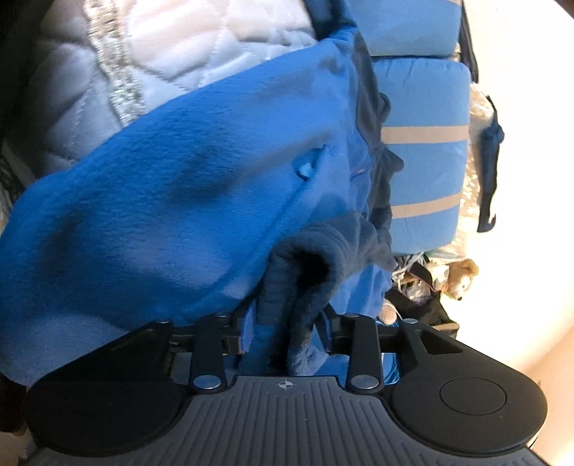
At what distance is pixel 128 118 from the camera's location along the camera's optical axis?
0.257 ft

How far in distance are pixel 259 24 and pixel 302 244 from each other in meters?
0.133

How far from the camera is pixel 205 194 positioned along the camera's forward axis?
98 mm

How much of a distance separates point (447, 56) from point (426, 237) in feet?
1.691

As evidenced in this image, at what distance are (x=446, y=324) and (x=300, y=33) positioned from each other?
127.1 cm

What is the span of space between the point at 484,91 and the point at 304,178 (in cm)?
87.2

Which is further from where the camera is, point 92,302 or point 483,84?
point 483,84

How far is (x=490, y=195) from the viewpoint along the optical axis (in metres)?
0.665

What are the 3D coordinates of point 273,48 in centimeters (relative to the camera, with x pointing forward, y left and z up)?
(14.1, 0.6, 12.6)

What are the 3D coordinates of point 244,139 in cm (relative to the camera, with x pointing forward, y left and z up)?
(10.3, 1.5, 4.2)

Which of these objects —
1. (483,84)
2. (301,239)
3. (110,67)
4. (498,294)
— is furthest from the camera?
(498,294)

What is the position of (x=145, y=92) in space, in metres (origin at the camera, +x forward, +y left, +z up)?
(0.079, 0.051, 0.055)

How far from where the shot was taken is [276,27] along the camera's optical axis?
0.141 m

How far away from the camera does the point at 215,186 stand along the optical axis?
0.101 m

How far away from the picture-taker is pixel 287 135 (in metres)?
0.130

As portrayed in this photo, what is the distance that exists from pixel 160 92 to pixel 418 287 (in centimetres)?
84.5

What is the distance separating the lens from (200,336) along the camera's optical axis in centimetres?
8.2

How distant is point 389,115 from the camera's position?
1.683ft

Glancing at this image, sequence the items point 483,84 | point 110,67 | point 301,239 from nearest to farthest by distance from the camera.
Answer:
1. point 110,67
2. point 301,239
3. point 483,84

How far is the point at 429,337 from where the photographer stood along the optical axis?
0.260 feet

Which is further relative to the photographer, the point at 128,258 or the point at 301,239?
the point at 301,239

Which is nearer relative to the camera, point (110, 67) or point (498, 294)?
point (110, 67)

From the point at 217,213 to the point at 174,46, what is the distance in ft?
0.241
